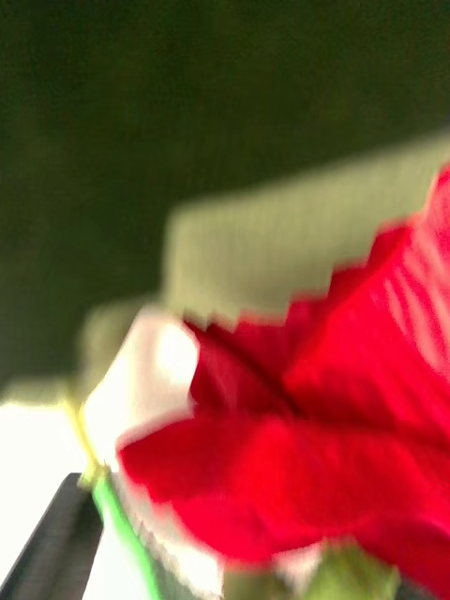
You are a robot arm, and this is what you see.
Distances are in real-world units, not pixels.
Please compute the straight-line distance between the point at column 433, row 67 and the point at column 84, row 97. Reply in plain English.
The point at column 84, row 97 lies at a distance from the point at column 433, row 67 of about 11 centimetres.

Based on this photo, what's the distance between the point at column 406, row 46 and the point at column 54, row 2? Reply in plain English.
The point at column 54, row 2 lies at a distance from the point at column 406, row 46 of about 11 centimetres.

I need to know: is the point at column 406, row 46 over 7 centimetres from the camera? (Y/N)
Y

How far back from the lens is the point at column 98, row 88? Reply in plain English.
Relative to the camera, the point at column 98, row 88 sits at a depth of 12 centimetres.

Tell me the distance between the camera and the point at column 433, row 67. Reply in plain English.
From the viewpoint of this photo, the point at column 433, row 67 is 11 centimetres away.

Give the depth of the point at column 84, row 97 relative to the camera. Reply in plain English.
The camera is separated from the point at column 84, row 97 by 12 centimetres.

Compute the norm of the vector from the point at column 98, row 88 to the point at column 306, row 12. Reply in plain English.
The real-world distance between the point at column 98, row 88 and the point at column 306, row 12 is approximately 7 centimetres.

